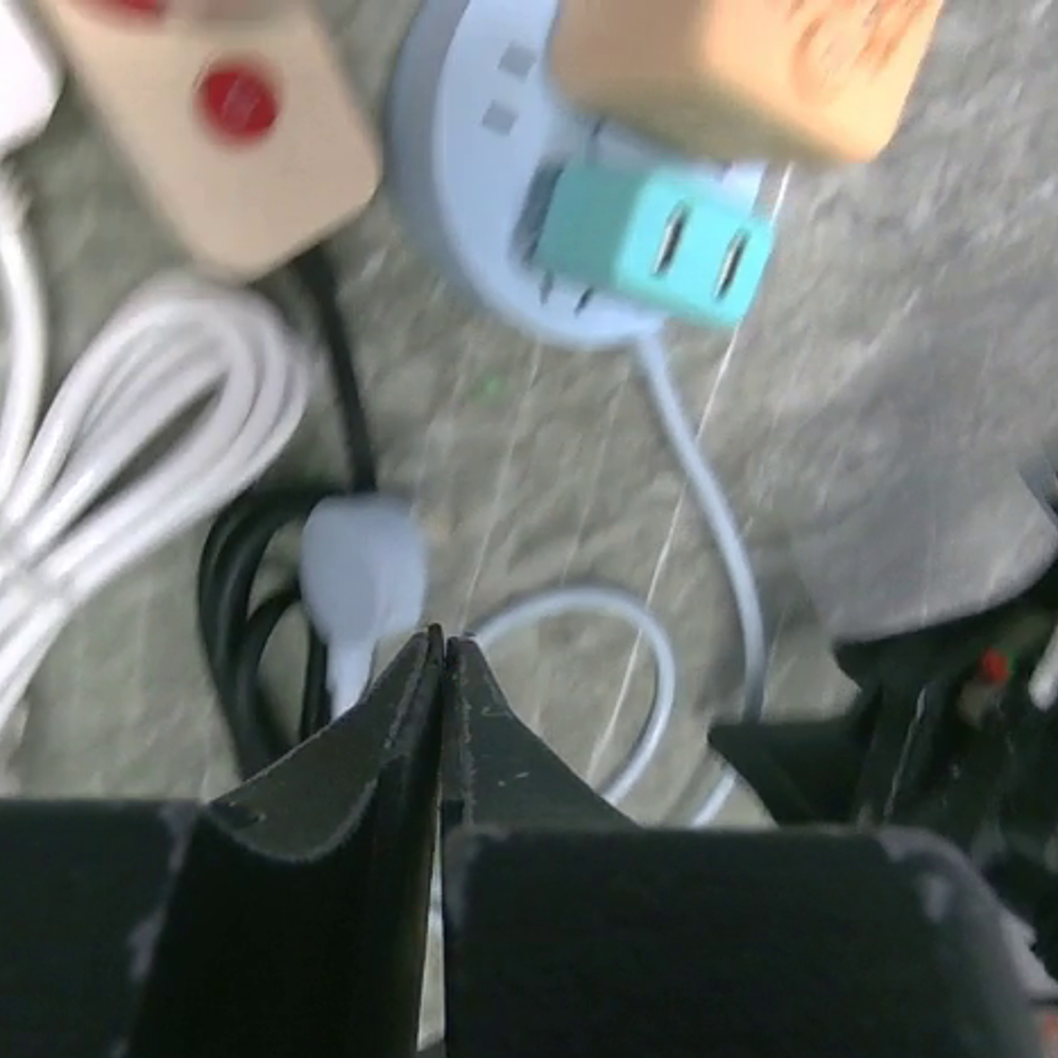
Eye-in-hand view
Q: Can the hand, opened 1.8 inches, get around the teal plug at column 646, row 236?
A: yep
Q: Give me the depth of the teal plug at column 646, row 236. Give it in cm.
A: roughly 18.3 centimetres
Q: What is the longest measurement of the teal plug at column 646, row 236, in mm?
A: roughly 51 millimetres
